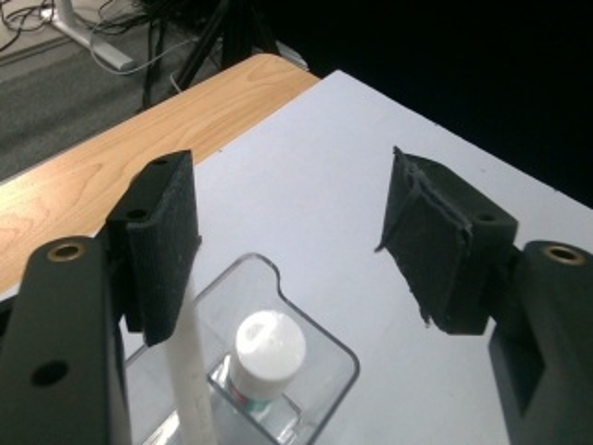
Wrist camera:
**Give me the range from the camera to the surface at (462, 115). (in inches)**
24.0 in

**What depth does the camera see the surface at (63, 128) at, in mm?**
1154 mm

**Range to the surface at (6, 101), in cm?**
117.1 cm

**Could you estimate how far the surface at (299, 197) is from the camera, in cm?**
32.0 cm

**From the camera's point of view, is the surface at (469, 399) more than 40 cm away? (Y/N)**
N

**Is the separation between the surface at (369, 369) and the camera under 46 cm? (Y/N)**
Y

